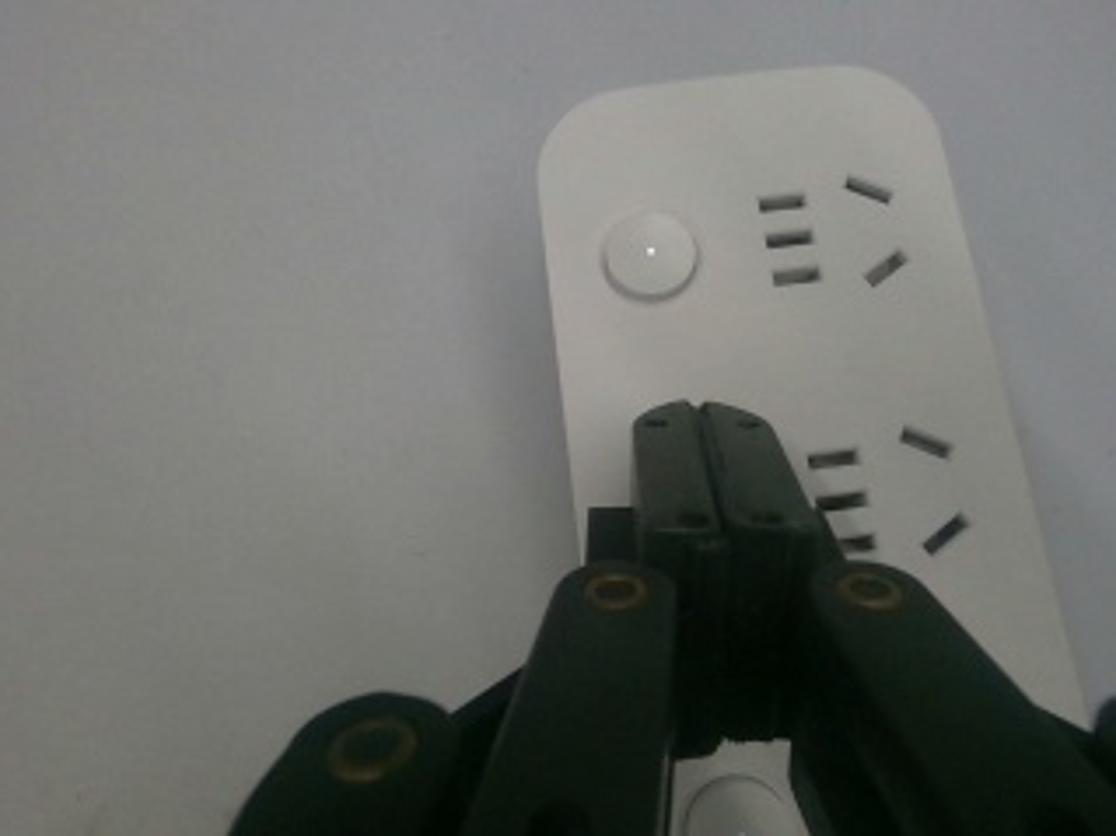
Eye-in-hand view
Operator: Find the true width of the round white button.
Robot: Roughly 1.5 cm.
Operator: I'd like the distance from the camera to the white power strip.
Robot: 11.6 cm, roughly.
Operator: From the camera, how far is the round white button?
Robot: Roughly 11.8 cm.
